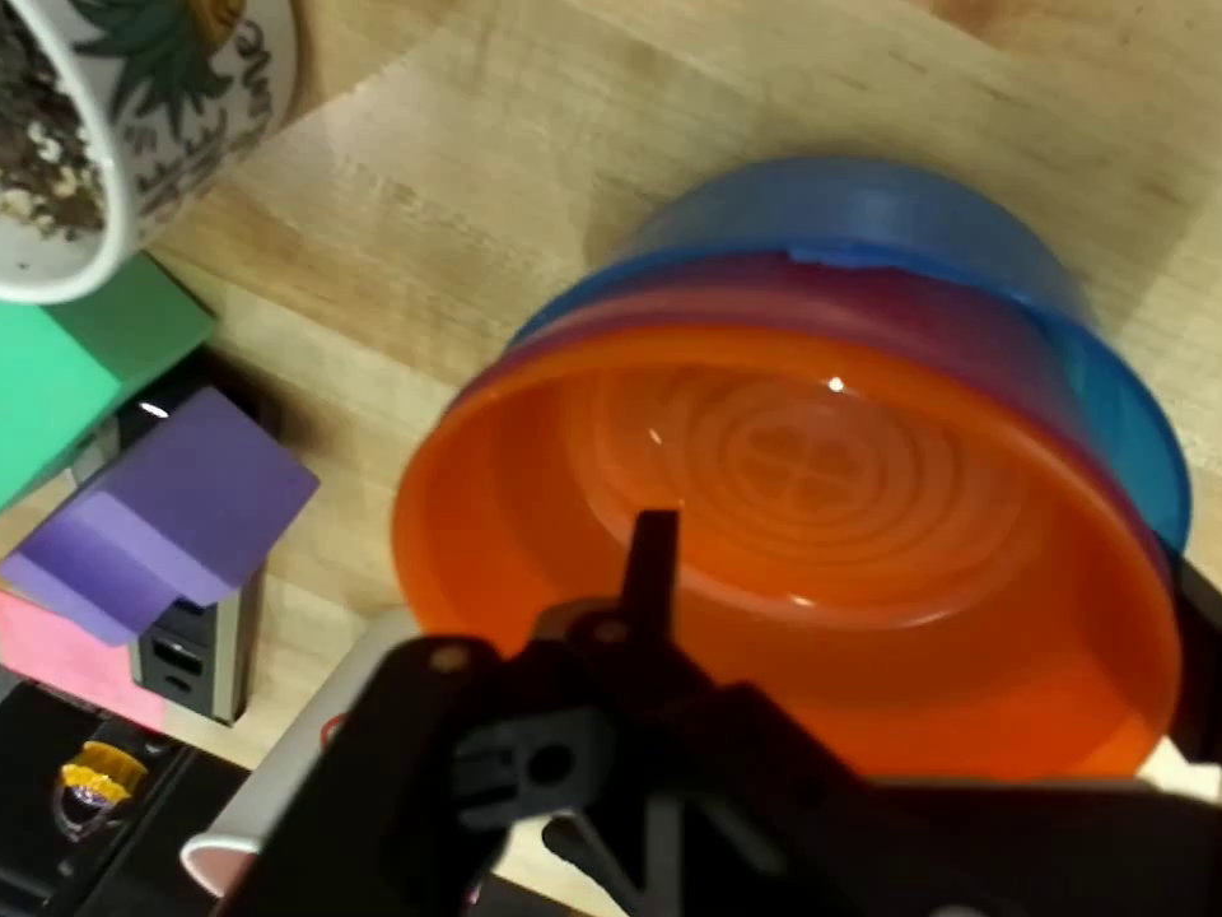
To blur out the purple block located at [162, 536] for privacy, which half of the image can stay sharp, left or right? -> Right.
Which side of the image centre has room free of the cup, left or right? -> Right.
